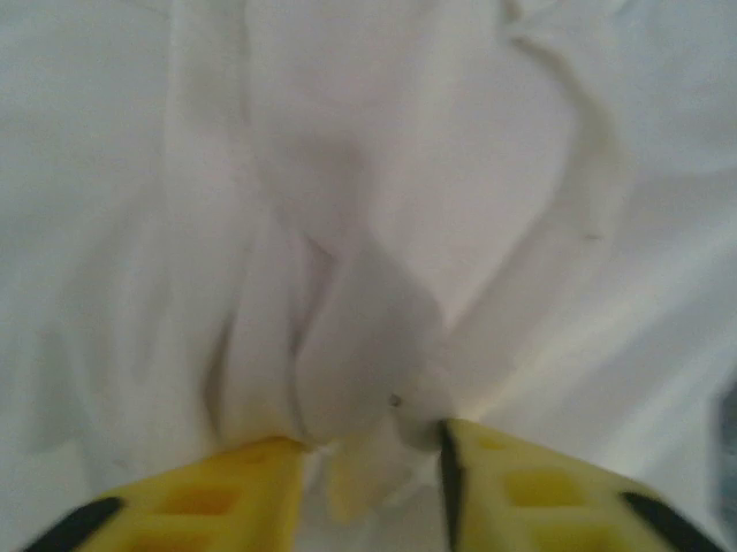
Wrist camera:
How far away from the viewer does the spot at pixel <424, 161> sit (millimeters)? I'd estimate 106 mm.
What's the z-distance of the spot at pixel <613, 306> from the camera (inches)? 4.3 in, roughly.
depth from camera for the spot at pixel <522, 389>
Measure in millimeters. 104 mm or so.
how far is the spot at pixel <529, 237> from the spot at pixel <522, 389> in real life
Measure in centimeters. Somewhere around 3.5 cm.
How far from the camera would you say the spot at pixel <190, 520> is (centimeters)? I'd say 6.0 cm.
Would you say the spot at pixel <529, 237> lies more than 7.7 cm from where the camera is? yes
